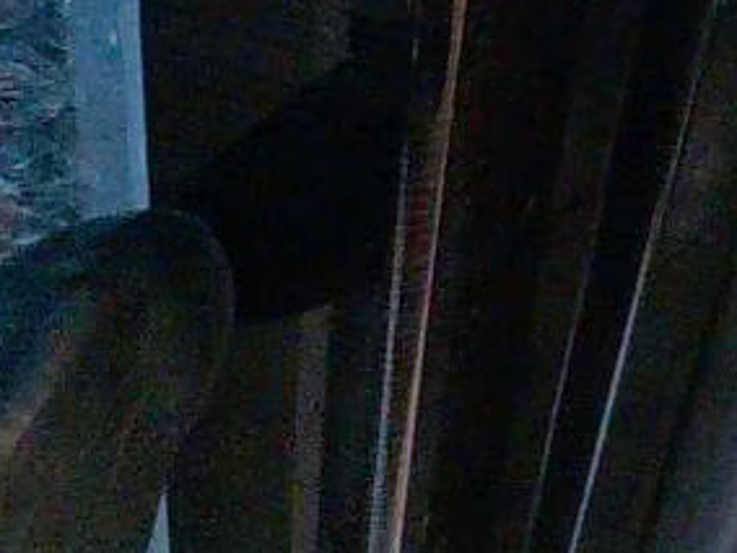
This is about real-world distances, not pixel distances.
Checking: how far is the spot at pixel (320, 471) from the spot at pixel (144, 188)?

3.8 cm

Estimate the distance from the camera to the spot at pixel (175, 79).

9.4 cm

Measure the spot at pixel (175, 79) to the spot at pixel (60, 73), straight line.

1.3 cm

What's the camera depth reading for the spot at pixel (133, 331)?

8.0 cm

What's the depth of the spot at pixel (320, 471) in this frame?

12.2 cm

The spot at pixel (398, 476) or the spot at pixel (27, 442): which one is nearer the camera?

The spot at pixel (27, 442)

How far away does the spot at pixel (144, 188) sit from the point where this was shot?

10.7 cm

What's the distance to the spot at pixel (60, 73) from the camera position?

10.0 cm

